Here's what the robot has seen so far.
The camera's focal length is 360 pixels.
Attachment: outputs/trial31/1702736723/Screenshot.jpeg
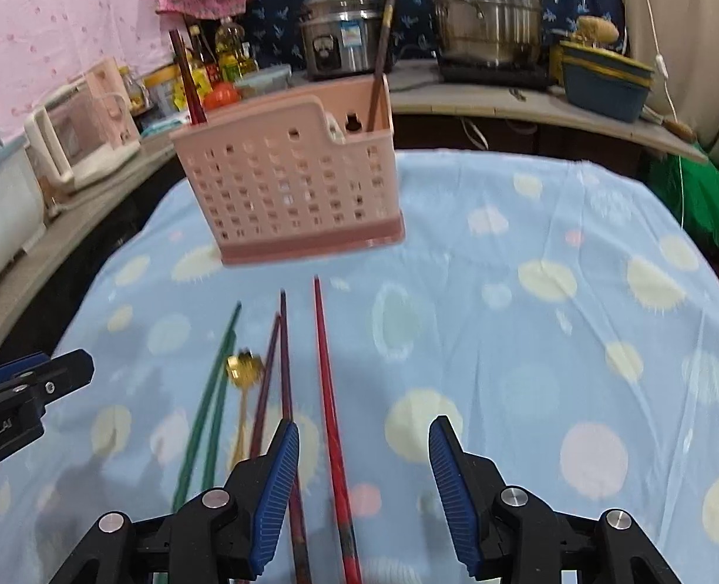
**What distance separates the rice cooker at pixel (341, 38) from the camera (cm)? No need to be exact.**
78

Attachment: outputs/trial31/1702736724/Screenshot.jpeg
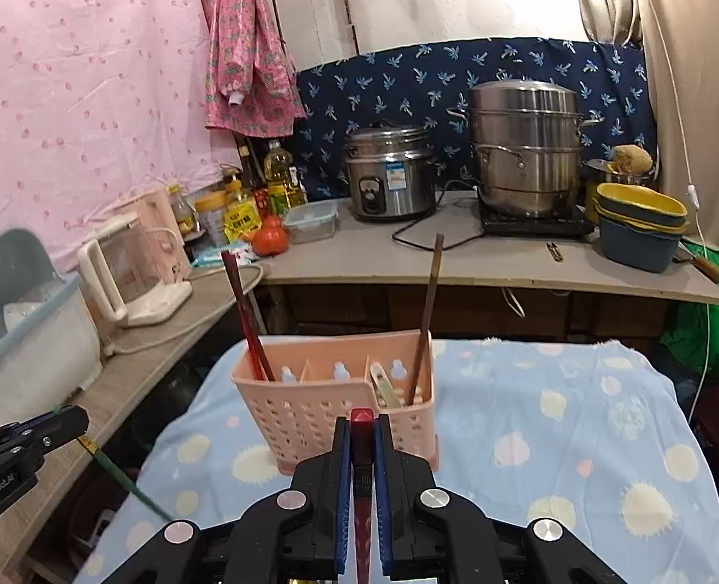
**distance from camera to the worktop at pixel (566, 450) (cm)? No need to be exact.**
32

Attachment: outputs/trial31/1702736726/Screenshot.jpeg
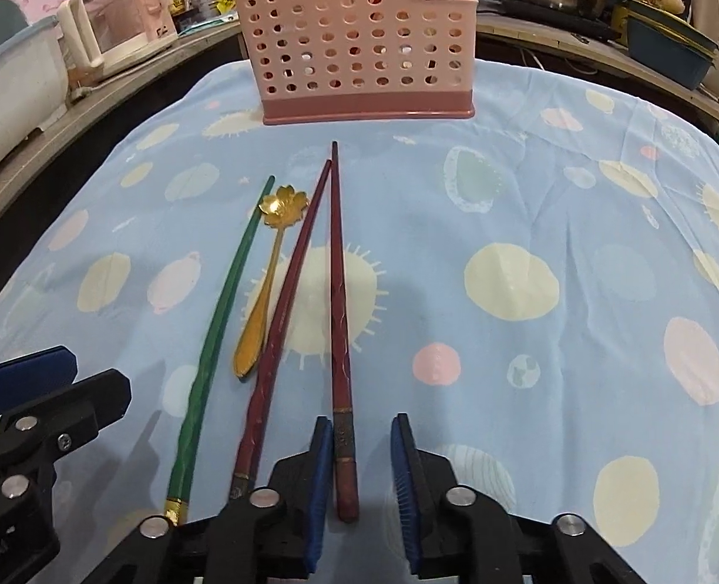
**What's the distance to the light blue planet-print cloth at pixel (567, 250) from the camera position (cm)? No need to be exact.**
17

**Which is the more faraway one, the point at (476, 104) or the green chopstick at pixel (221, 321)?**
point at (476, 104)

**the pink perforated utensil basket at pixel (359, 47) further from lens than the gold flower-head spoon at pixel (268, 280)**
yes

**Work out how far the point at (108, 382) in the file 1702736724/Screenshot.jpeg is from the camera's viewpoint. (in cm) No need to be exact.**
50

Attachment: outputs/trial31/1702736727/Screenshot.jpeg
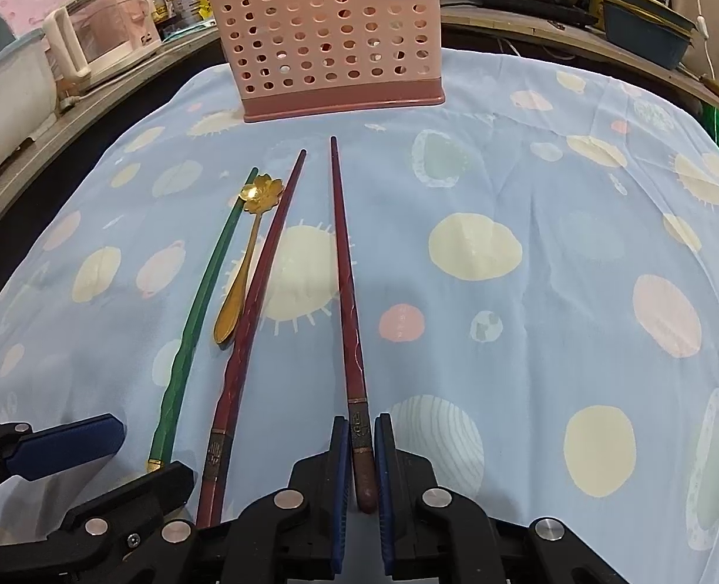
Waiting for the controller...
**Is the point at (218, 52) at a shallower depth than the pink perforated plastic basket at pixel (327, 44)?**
no

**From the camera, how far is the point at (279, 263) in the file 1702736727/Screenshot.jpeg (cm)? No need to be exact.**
18

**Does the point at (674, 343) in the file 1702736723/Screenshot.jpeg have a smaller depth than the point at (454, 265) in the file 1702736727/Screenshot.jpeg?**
no

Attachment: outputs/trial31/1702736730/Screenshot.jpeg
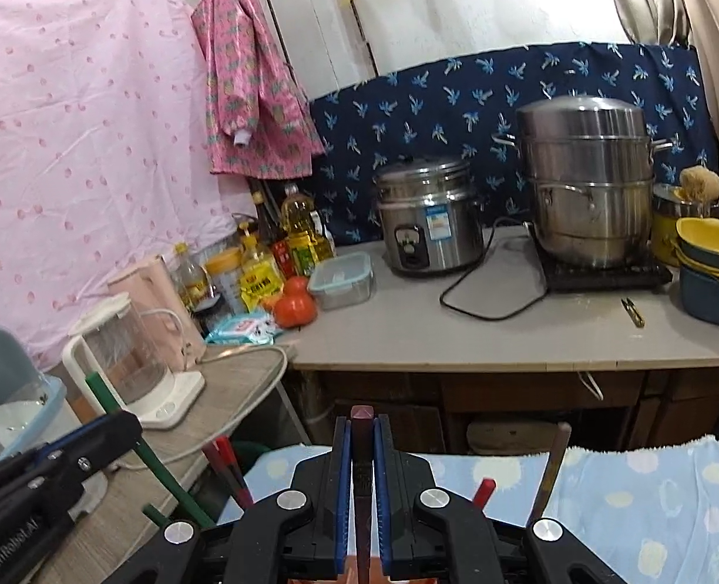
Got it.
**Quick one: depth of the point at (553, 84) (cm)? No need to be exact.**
75

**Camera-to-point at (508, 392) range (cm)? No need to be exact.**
63

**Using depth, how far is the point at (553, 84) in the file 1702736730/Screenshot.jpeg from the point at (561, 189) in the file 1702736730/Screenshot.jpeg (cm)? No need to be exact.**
43

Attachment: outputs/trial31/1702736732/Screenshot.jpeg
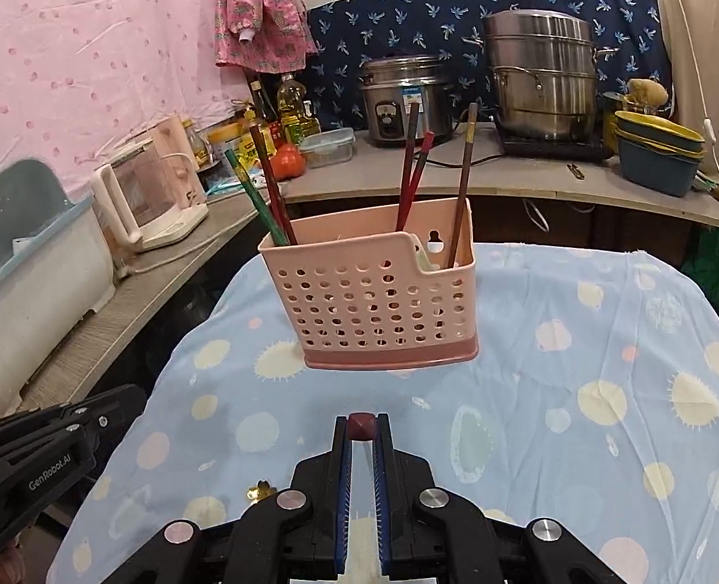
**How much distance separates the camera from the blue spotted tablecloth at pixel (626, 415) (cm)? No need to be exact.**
24

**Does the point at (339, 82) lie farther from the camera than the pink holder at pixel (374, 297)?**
yes

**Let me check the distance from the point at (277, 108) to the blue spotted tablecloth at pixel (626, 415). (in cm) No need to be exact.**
118

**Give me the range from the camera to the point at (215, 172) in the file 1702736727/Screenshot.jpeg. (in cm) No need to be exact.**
25

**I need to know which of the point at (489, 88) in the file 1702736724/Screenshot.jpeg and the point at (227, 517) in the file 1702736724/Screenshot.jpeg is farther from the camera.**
point at (489, 88) in the file 1702736724/Screenshot.jpeg

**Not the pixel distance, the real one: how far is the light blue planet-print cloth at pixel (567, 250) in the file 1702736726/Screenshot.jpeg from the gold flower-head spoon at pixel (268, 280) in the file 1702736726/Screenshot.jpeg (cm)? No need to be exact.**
15

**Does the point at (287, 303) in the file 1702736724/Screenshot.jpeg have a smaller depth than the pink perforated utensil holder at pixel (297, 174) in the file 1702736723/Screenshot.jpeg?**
no

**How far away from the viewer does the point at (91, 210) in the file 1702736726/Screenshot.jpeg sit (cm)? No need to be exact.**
26

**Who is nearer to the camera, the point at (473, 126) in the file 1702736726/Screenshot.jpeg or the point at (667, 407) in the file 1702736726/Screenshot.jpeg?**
point at (667, 407) in the file 1702736726/Screenshot.jpeg

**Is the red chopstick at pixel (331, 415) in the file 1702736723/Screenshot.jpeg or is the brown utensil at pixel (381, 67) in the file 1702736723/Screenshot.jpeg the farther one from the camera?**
brown utensil

